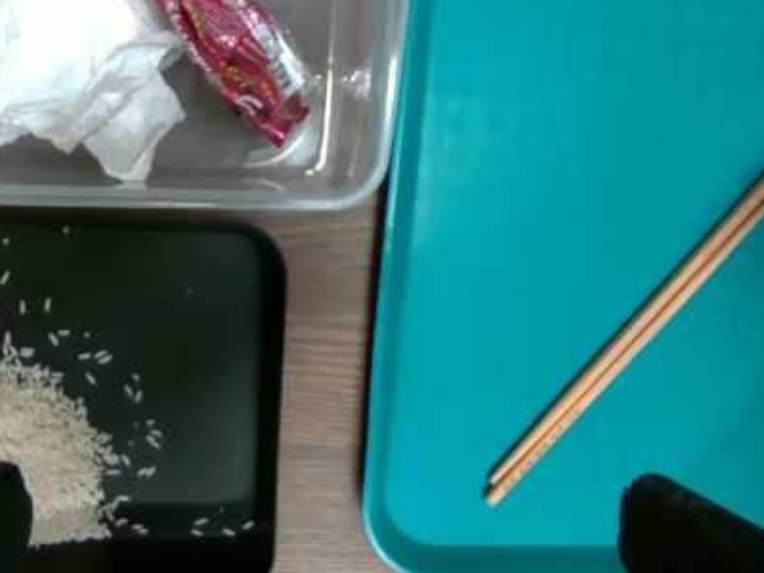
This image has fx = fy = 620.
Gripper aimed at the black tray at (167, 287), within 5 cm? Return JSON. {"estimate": false}
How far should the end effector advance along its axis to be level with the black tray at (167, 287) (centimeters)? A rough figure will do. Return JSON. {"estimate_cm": 21}
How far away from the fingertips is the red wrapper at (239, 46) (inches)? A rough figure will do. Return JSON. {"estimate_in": 9}
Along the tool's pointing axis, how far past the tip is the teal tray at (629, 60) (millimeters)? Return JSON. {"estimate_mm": 264}
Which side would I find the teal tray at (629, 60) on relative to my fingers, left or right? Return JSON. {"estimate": "right"}
